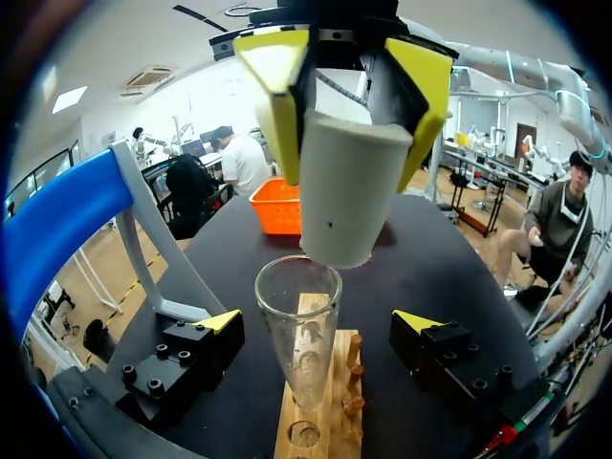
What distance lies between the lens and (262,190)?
0.467 m

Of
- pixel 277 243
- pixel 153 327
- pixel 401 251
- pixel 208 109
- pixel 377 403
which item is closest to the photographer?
pixel 377 403

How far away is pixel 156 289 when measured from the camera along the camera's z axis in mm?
251

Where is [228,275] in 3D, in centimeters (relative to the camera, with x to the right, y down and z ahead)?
(-16.2, 6.8, 34.7)

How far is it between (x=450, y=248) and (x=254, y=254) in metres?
0.426

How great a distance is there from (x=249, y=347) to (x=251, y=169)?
1633 mm

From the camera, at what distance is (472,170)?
3.225m

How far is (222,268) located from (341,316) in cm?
24.3

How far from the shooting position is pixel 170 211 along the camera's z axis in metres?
1.179

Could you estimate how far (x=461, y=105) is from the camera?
3.580 meters

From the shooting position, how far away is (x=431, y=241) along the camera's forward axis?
1.345 ft

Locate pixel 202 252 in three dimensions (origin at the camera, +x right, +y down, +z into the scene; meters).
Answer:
(-0.256, 0.031, 0.408)

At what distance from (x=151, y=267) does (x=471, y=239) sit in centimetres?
328.3

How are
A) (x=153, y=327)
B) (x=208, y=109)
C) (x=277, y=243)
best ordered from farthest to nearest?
(x=208, y=109)
(x=277, y=243)
(x=153, y=327)

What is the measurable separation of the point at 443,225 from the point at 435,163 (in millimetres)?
2013

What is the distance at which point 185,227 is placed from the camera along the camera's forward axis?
110.0cm

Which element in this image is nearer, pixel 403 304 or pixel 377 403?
pixel 377 403

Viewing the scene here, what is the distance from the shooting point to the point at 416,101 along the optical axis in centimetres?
6.0

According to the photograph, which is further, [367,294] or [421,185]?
[421,185]

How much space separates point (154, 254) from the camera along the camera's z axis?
5.586ft

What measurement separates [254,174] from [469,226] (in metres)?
2.380

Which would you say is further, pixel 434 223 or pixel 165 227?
pixel 434 223

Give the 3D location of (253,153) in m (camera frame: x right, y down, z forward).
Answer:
(-0.530, -0.736, 1.575)
